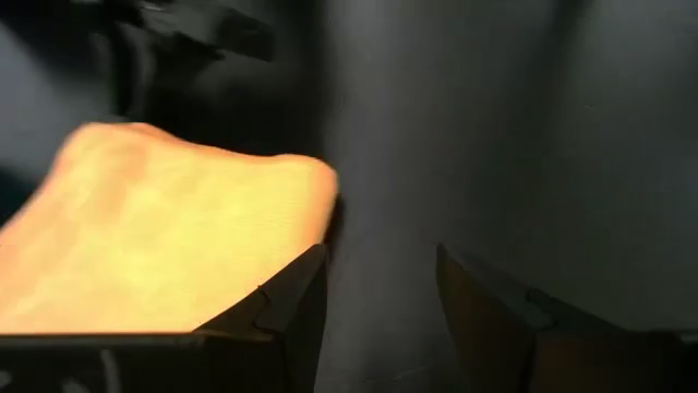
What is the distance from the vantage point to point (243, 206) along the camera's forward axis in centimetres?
20.9

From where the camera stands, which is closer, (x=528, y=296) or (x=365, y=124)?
(x=528, y=296)

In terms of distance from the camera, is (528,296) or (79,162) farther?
(79,162)

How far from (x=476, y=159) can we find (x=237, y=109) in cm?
17.1

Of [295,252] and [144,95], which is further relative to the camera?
[144,95]

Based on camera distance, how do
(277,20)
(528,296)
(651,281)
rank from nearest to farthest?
1. (528,296)
2. (651,281)
3. (277,20)

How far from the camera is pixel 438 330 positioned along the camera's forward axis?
0.541 feet

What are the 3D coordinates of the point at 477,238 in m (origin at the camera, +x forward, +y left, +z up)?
(0.185, -0.066, -0.020)

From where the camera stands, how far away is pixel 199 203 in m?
0.217

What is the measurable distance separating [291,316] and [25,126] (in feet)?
1.139

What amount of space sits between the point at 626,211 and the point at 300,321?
0.620 ft

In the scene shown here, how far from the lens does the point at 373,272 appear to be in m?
0.183

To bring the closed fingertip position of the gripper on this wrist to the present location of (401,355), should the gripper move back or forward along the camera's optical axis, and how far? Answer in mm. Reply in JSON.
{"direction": "forward", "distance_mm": 52}

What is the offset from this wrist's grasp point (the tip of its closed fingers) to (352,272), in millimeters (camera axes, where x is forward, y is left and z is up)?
(75, 10, -18)

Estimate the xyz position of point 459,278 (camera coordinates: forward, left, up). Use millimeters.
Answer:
(87, -27, -19)

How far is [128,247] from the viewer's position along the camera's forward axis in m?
0.208

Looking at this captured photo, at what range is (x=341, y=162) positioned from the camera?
222mm

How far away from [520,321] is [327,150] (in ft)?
0.592

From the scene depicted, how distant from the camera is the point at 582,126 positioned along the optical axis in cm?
21.0

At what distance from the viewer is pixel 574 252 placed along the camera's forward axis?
174 millimetres

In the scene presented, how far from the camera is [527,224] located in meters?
0.185

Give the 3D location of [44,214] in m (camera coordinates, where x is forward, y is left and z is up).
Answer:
(0.222, 0.196, -0.009)

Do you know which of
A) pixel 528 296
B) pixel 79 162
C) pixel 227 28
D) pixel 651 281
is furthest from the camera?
pixel 79 162

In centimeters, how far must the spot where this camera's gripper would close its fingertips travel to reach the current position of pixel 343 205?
9.9

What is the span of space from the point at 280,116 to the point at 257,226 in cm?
8.9

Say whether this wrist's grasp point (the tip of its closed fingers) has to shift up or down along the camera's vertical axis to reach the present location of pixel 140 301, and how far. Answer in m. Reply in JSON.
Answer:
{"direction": "down", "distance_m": 0.036}

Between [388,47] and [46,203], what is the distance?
26.1 centimetres
